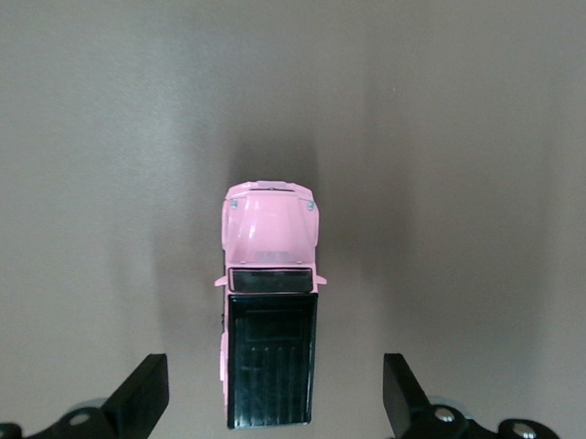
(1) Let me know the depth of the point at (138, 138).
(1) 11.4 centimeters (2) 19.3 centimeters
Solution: (2) 19.3 centimeters
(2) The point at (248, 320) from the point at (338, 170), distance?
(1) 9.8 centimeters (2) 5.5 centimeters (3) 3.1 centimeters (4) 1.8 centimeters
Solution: (1) 9.8 centimeters
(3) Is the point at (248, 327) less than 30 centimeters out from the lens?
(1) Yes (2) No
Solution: (1) Yes
